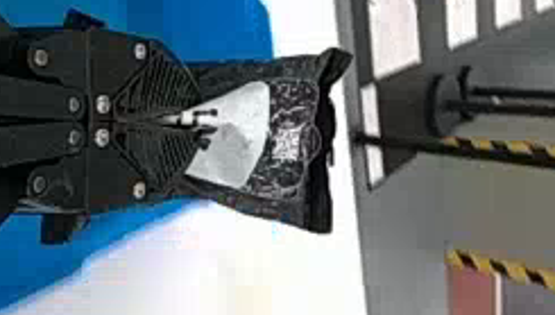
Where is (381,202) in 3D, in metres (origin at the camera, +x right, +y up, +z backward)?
(0.456, -0.198, -2.113)

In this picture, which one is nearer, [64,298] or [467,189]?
[64,298]

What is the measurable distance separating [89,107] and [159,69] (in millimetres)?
30

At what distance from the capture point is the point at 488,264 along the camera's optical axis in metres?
2.50

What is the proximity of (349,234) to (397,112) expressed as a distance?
163.4 centimetres

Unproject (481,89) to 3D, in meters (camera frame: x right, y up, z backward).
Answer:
(1.089, 0.361, -2.480)

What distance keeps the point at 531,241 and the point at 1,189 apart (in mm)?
2561

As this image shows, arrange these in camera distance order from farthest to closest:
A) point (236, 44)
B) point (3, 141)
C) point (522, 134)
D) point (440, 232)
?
point (440, 232), point (522, 134), point (236, 44), point (3, 141)

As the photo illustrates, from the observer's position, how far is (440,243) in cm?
261.8

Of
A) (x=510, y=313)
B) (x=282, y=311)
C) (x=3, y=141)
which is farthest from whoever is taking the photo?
(x=510, y=313)

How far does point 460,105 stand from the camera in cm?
235.6

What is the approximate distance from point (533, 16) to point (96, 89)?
404.1cm

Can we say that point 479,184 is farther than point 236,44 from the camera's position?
Yes

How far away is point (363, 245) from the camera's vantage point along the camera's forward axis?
6.713 ft

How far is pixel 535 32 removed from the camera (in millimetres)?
3569

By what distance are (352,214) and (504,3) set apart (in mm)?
2963

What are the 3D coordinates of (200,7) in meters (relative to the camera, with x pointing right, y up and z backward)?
(-0.054, 0.107, -0.353)

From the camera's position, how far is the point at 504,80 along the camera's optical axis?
10.243 feet

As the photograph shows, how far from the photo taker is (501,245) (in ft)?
7.92

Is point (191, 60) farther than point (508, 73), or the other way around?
point (508, 73)

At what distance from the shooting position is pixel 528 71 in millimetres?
3542

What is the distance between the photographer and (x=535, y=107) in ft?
6.97

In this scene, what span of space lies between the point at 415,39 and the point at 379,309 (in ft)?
4.06
